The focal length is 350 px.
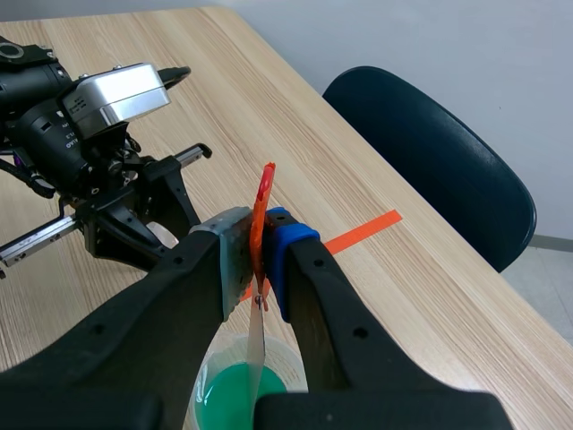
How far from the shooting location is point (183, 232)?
0.825ft

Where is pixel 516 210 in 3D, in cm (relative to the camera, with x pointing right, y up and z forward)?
(31.8, 0.4, 49.1)

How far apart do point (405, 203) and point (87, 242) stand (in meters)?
0.434

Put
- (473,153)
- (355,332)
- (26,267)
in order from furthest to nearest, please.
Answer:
(473,153), (26,267), (355,332)

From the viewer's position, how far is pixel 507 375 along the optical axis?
0.398m

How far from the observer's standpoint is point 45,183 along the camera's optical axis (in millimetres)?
228

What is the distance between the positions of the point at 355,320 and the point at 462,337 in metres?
0.419

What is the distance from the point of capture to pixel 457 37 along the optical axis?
2.767 ft

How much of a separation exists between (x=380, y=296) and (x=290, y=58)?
27.27 inches

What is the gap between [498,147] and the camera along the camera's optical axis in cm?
110.3

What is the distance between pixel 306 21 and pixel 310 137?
1.333 feet

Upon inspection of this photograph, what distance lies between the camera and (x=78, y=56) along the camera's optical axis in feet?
1.973

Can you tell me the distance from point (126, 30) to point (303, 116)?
395 mm

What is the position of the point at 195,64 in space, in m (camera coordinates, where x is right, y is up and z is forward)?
(-0.180, 0.278, 0.651)

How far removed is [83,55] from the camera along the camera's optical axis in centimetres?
60.6

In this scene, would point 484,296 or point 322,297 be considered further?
point 484,296

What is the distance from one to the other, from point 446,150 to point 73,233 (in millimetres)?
540

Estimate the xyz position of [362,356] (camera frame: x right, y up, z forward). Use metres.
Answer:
(0.012, -0.024, 0.059)

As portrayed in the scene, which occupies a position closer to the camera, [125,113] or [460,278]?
[125,113]

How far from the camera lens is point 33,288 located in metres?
0.360

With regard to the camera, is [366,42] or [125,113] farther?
[366,42]

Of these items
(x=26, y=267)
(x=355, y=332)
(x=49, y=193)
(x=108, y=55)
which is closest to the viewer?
(x=355, y=332)

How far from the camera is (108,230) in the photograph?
0.217 m
